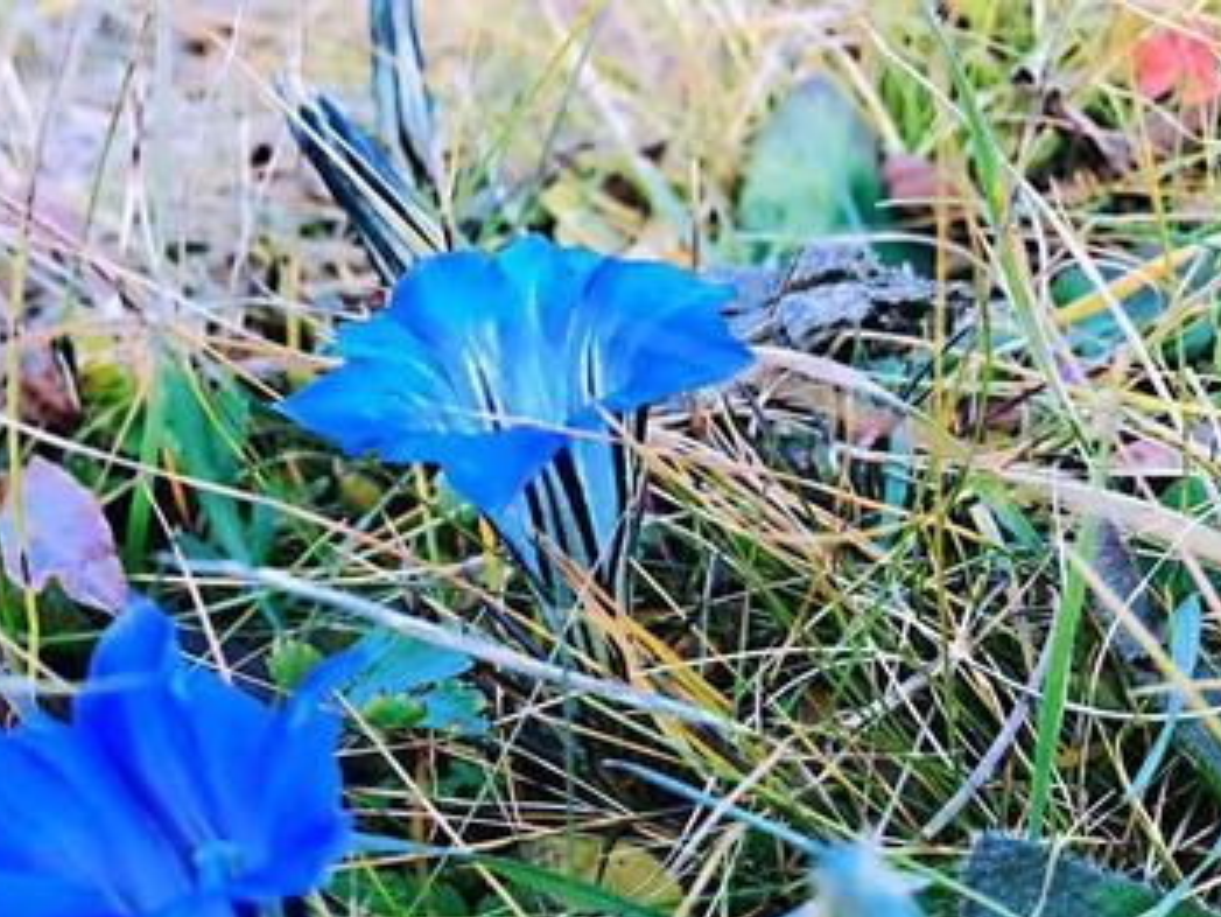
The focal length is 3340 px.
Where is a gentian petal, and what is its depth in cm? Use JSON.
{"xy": [43, 817], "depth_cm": 27.4}
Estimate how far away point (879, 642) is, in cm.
36.3
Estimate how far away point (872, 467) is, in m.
0.388
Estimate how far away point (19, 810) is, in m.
0.274
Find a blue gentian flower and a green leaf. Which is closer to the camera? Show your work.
Blue gentian flower: pixel (155, 845), depth ≈ 27.6 cm
Green leaf: pixel (208, 449), depth ≈ 42.7 cm
Comparison: 27.6 < 42.7
Closer: blue gentian flower
